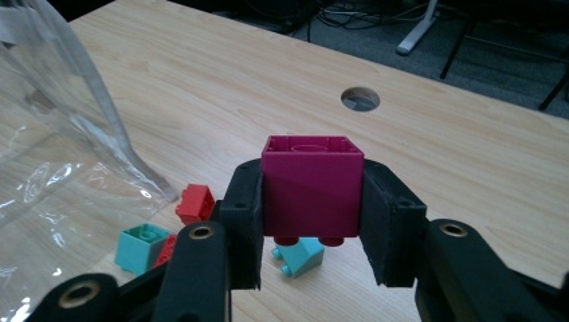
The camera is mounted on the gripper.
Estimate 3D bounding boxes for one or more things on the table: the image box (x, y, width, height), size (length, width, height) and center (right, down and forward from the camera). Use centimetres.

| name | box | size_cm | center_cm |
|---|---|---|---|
| teal toy block | [114, 224, 56, 52] | [4.2, 3.6, 3.2] | [-11.8, 7.3, 24.5] |

